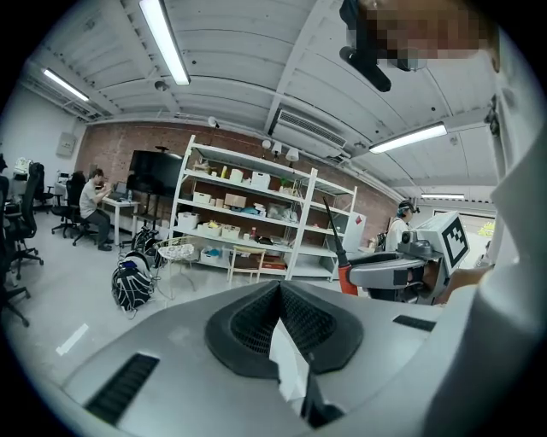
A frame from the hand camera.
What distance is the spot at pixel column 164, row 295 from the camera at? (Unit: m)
Roughly 1.012 m.
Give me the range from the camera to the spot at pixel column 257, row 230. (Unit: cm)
Around 240.7 cm.
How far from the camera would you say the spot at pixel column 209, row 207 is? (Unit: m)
Approximately 1.692 m.
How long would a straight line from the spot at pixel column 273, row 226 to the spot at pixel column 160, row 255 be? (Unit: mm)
About 1940 mm apart.
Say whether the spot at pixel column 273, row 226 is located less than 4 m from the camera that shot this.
Yes.
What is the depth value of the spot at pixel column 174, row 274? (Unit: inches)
It's roughly 55.7 in from the lens.
